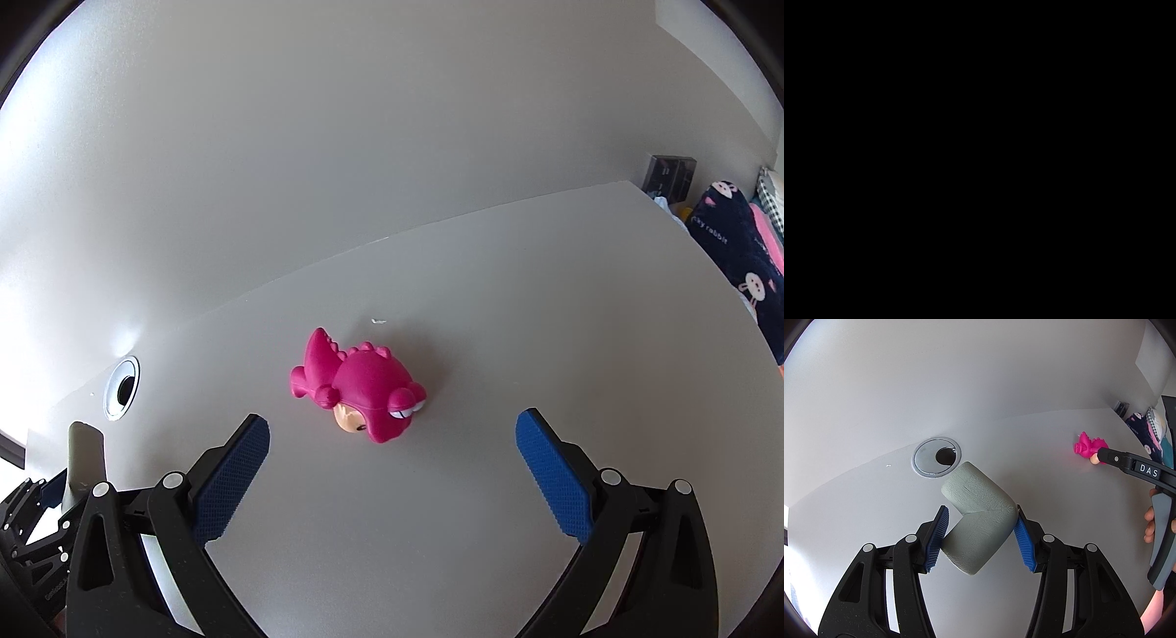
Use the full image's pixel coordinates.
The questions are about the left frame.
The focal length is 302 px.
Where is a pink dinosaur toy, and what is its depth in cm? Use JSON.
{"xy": [359, 384], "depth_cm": 12.2}
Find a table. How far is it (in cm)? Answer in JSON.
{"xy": [539, 305], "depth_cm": 17.3}
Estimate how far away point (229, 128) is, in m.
0.12
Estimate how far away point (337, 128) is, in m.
0.15
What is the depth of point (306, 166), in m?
0.16
